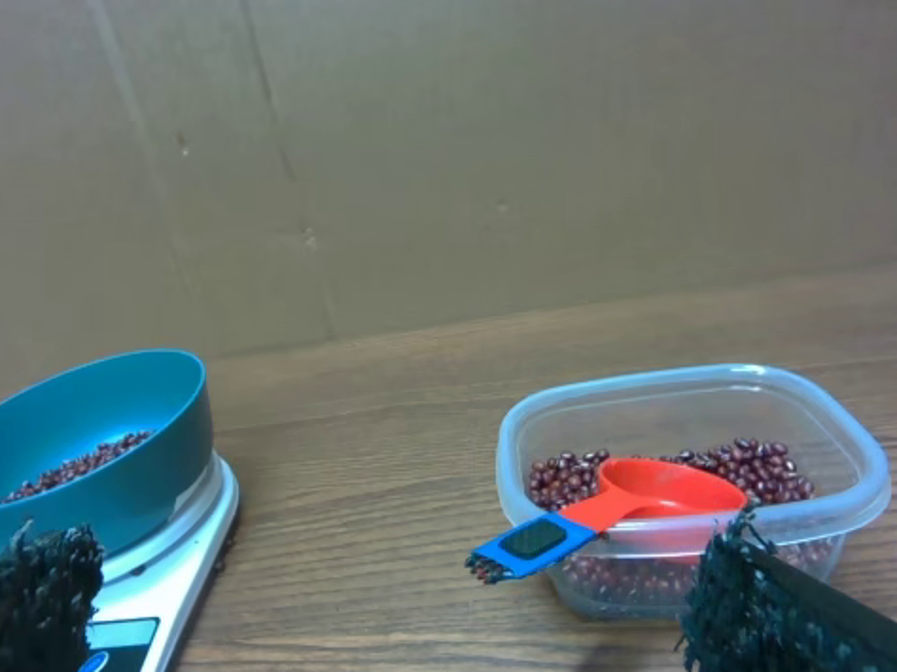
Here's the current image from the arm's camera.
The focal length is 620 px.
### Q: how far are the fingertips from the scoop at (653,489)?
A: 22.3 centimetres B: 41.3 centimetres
A

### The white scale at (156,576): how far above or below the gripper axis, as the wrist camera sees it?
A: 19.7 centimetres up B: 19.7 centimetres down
B

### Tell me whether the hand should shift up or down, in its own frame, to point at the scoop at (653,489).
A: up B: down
B

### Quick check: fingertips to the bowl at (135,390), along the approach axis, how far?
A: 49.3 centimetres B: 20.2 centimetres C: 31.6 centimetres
C

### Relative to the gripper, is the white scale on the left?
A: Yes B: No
A

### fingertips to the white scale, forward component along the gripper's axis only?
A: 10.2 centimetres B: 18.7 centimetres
B

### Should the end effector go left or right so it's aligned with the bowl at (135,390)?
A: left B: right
A

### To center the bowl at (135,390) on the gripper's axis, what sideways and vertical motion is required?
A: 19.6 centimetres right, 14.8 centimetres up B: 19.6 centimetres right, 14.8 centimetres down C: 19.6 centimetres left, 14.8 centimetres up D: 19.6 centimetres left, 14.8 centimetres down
D

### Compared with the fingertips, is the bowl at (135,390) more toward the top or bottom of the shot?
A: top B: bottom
A

